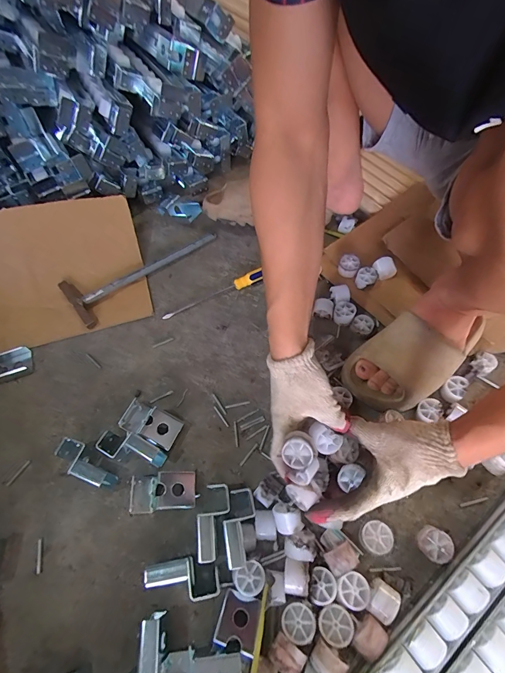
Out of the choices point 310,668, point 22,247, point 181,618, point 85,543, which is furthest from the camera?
point 22,247

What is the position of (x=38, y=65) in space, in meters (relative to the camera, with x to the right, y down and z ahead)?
(-0.332, -0.418, 0.515)

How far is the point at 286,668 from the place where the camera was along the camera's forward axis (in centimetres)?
32.0

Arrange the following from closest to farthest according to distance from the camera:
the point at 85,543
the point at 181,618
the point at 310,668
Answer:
the point at 310,668 < the point at 181,618 < the point at 85,543

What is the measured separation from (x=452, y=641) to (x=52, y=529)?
18.39 inches

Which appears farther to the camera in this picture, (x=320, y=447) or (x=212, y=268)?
(x=212, y=268)

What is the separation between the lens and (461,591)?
13.93 inches

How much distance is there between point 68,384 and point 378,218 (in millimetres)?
634

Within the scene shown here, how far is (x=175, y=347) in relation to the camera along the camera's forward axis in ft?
1.803

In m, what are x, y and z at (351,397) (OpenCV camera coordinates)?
(0.141, 0.088, 0.481)

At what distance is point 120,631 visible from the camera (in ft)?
1.174

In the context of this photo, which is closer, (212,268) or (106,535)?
(106,535)

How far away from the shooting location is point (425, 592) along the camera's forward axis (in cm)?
37.0

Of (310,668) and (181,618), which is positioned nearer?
(310,668)

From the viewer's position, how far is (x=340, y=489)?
0.412 metres

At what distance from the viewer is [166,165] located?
67.4 cm

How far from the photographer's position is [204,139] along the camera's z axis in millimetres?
709

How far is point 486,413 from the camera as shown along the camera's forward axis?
333 mm

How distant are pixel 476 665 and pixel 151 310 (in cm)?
59.7

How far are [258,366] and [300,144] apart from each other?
311 mm

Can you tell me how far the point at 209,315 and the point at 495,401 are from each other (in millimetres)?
412

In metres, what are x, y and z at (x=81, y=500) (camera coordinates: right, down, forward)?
(-0.228, 0.218, 0.428)

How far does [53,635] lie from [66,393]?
29.6 centimetres
